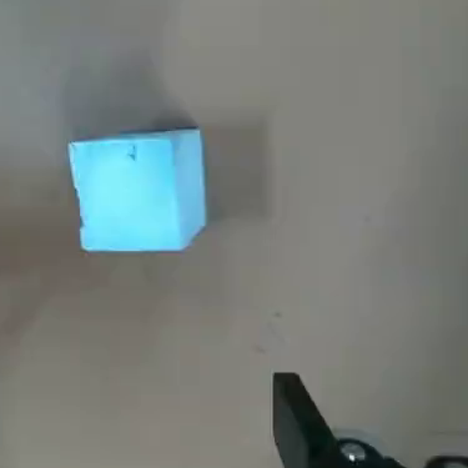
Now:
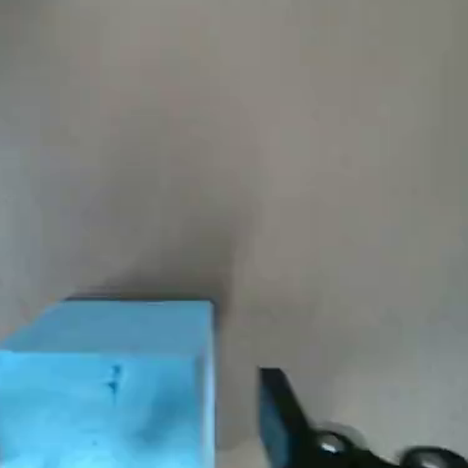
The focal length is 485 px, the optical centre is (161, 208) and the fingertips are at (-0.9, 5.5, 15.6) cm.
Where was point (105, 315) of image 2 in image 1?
[135, 136]
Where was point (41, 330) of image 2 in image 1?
[99, 140]
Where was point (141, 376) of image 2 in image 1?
[146, 151]
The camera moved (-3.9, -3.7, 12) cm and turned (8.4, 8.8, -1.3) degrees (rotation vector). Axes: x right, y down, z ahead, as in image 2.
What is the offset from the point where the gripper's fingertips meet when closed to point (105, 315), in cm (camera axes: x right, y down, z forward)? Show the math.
Same point in image 1: (135, 136)
Lens distortion: small
With the camera's turn undone = (135, 136) rotated by (-8.4, -8.8, 1.3) degrees = (61, 206)
Disparity in y = 206 - 315 = -109 px
Pixels from centre = 206 - 208 = -2 px
Depth = (focal length * move down - pixels from centre * move ahead) / disparity = (485 * (-3.7) - (-2) * 12) / (-109) = (-1794.5 - (-24)) / (-109) = -1770.5 / (-109) = 16.2 cm
Right of the camera = (x - centre x) * depth / focal length = (105 - 161) * 16.2 / 485 = -1.9 cm
Down from the camera = (y - centre y) * depth / focal length = (315 - 208) * 16.2 / 485 = 3.6 cm
Offset = (right, down, depth) - fingertips = (-1.9, 3.6, 16.2) - (-0.9, 5.5, 15.6) = (-1.0, -1.9, 0.6) cm
Between the fingers? maybe
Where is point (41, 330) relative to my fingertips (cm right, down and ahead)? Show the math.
Same point in image 1: (99, 140)
Lens distortion: small
With the camera's turn undone = (99, 140) rotated by (-8.4, -8.8, 1.3) degrees = (23, 208)
Disparity in y = 208 - 330 = -122 px
Pixels from centre = 208 - 208 = 0 px
Depth = (focal length * move down - pixels from centre * move ahead) / disparity = (485 * (-3.7) - 0 * 12) / (-122) = (-1794.5 - 0) / (-122) = -1794.5 / (-122) = 14.7 cm
Right of the camera = (x - centre x) * depth / focal length = (41 - 161) * 14.7 / 485 = -3.6 cm
Down from the camera = (y - centre y) * depth / focal length = (330 - 208) * 14.7 / 485 = 3.7 cm
Offset = (right, down, depth) - fingertips = (-3.6, 3.7, 14.7) - (-0.9, 5.5, 15.6) = (-2.7, -1.8, -0.9) cm
Between the fingers? no
